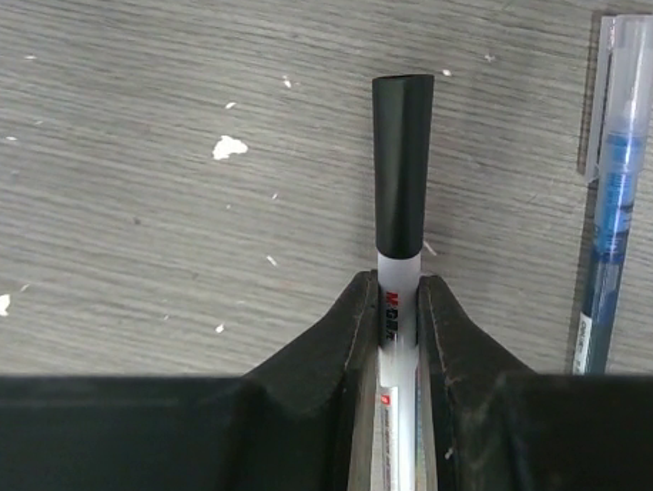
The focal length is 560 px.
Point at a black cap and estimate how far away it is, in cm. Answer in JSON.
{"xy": [404, 97], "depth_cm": 10.9}
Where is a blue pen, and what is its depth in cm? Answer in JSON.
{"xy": [632, 37], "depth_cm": 13.9}
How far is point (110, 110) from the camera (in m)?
0.17
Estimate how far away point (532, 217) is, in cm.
16.4
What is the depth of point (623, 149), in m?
0.14
